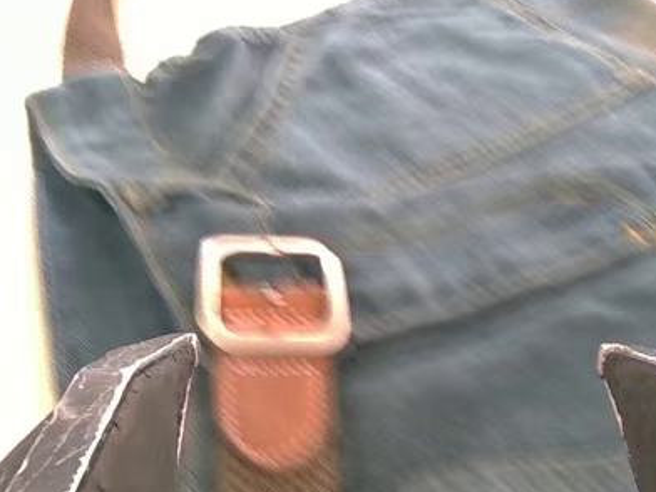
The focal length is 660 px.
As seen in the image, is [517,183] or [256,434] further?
[517,183]

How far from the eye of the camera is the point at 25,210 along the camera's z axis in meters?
0.268

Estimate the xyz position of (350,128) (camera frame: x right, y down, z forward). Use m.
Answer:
(0.010, -0.051, 0.292)

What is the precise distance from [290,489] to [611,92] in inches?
9.04

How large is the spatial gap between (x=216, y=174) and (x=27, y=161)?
0.285ft

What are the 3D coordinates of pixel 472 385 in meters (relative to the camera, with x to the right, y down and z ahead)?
(0.044, 0.043, 0.196)

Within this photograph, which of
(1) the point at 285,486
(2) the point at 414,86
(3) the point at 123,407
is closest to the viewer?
(3) the point at 123,407

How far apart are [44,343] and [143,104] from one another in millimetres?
129

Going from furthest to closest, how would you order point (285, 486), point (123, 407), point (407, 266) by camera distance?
point (407, 266), point (285, 486), point (123, 407)

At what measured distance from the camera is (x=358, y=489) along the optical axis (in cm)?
17.7

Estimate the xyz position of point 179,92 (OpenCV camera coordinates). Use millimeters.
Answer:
(-68, -70, 310)

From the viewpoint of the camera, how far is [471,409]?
0.627 feet

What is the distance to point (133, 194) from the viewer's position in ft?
0.843

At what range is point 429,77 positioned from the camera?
31.8 cm

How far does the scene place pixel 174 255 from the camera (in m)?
0.233

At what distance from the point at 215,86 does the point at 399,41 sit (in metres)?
0.099

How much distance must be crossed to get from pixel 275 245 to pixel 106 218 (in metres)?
0.077

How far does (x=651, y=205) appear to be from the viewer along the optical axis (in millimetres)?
242

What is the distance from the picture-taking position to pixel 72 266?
9.58 inches

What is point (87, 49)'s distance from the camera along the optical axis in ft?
1.133

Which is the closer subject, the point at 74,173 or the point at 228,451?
the point at 228,451

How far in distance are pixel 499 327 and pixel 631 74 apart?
16.7cm

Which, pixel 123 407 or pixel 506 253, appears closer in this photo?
pixel 123 407
